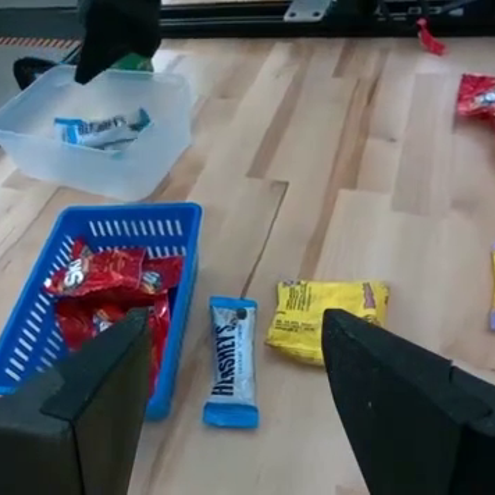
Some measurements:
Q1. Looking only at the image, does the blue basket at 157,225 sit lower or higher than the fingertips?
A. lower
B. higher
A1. B

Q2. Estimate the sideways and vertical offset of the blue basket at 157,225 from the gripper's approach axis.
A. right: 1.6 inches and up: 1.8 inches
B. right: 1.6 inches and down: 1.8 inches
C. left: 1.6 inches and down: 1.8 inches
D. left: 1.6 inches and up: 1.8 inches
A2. C

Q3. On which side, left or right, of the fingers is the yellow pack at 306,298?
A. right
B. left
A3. A

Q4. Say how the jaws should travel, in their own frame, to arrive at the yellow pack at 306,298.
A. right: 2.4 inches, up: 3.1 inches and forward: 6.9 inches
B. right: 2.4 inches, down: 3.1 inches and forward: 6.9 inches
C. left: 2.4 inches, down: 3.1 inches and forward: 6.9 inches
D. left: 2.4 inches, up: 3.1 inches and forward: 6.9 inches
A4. B

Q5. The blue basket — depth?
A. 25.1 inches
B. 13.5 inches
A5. B

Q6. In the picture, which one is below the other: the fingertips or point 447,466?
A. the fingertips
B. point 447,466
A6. B

